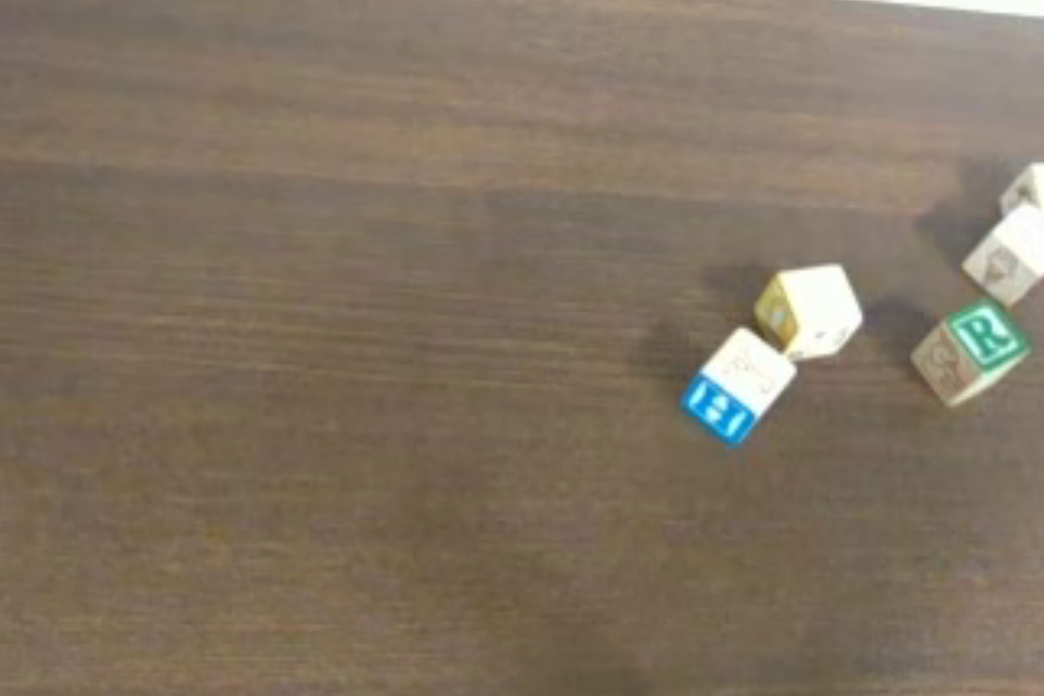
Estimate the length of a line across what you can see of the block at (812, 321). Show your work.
True size ≈ 4.3 cm
Edges: (789, 271), (828, 357)
Size in the image = sqrt((828 - 789)^2 + (357 - 271)^2) = 94 px
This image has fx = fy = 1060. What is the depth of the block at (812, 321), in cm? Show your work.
Depth = focal length * true size / size in the image = 1060 * 4.3 / 94 = 48.5 cm
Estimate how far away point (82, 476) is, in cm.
41.1
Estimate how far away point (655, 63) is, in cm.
54.2
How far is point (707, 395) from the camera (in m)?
0.442
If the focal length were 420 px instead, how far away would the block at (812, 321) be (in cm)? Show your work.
Depth = focal length * true size / size in the image = 420 * 4.3 / 94 = 19.2 cm
